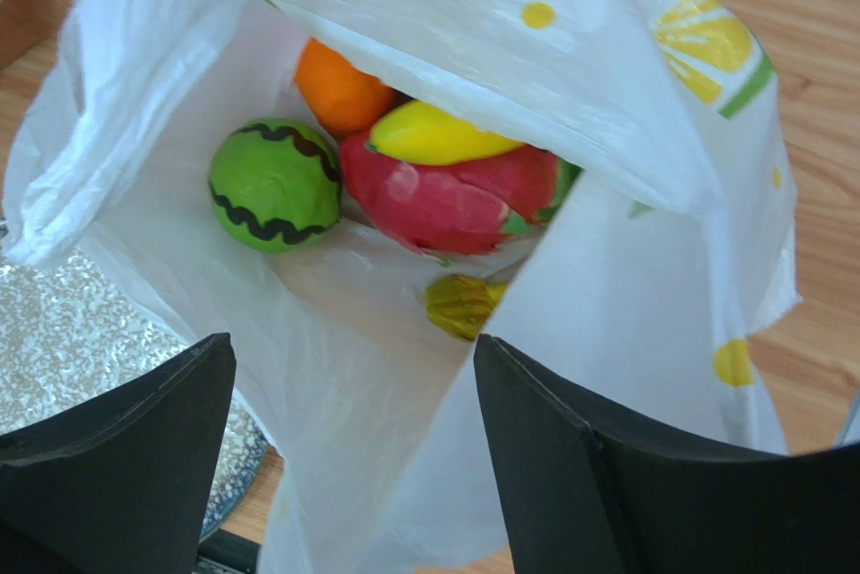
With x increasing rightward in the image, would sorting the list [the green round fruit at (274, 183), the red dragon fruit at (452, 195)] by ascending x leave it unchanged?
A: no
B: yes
B
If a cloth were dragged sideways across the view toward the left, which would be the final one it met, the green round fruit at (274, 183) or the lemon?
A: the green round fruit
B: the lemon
A
